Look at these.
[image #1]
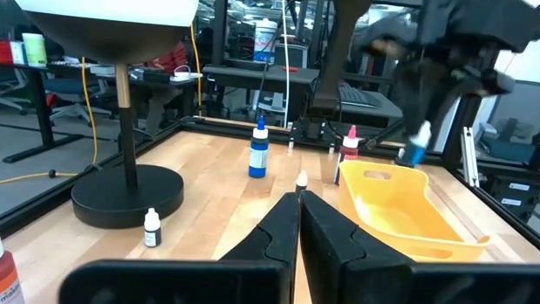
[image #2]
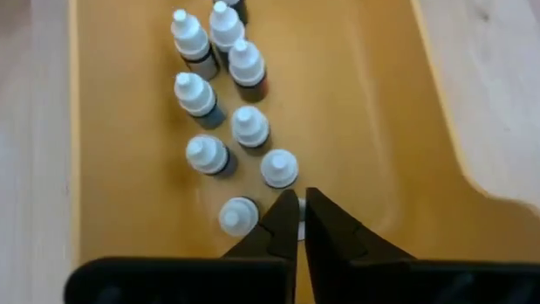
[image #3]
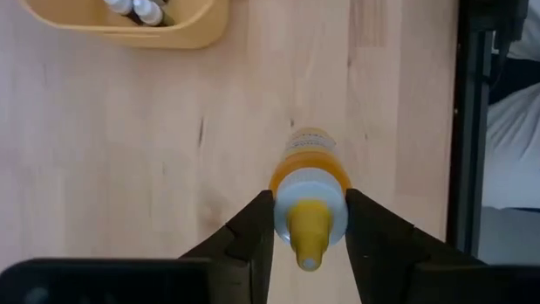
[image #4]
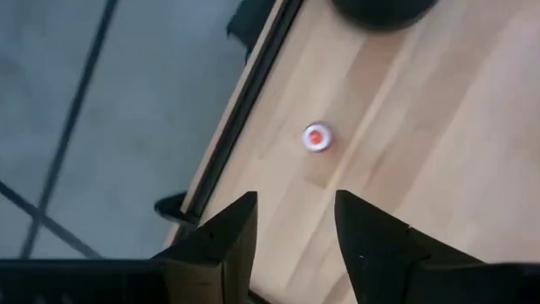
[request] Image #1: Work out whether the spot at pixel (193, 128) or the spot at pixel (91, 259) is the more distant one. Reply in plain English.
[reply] The spot at pixel (193, 128) is more distant.
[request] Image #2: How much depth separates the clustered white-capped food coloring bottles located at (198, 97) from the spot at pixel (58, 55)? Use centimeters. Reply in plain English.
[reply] Roughly 6.6 centimetres.
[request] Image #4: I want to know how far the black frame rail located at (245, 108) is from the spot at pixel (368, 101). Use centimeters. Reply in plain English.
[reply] Around 17.4 centimetres, point to point.
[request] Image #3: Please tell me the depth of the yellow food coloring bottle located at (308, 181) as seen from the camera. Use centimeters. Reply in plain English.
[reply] I'd say 9.6 centimetres.
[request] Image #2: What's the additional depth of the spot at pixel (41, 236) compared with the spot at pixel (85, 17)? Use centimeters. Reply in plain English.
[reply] By about 5.8 centimetres.
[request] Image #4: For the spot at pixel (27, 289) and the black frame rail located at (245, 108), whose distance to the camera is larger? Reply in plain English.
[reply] The black frame rail located at (245, 108) sits farther back.
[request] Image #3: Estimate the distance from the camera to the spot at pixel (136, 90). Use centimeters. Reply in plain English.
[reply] It's about 28.4 centimetres away.
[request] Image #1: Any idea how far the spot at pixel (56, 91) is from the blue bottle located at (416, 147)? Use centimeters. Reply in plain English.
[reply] About 288.6 centimetres apart.
